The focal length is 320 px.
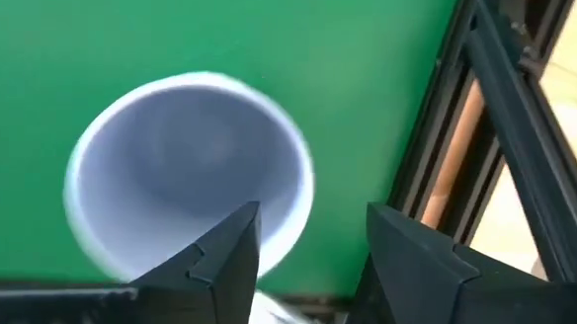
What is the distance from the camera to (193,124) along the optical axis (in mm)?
196

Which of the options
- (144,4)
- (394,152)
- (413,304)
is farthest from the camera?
(394,152)

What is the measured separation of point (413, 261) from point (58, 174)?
217 millimetres

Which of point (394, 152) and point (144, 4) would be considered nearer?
point (144, 4)

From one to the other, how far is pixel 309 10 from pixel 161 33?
0.294 feet

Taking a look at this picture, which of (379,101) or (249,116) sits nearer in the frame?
(249,116)

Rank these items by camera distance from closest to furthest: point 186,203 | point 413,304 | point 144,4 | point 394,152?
1. point 413,304
2. point 144,4
3. point 186,203
4. point 394,152

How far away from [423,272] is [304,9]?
173mm

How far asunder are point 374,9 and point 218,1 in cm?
9.7

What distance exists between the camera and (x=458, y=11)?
21.2 centimetres

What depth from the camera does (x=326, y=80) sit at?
213 millimetres

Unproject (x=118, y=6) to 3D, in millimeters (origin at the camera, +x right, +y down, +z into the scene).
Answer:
(-95, -87, 180)

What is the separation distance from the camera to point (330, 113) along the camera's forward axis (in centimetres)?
22.1

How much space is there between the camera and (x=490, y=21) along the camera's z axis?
0.201 m

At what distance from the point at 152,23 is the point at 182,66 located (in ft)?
0.092

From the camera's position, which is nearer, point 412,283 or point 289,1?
point 412,283

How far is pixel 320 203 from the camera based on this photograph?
0.242 metres

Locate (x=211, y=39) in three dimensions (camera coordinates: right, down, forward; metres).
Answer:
(-0.046, -0.074, 0.193)

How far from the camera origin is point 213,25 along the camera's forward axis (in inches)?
7.52

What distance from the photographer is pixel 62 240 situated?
0.220 meters

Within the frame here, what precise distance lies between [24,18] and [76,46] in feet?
0.088

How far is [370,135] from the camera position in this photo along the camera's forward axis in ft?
0.762

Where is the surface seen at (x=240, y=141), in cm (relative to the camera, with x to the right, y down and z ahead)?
(-3.0, -1.3, 20.4)
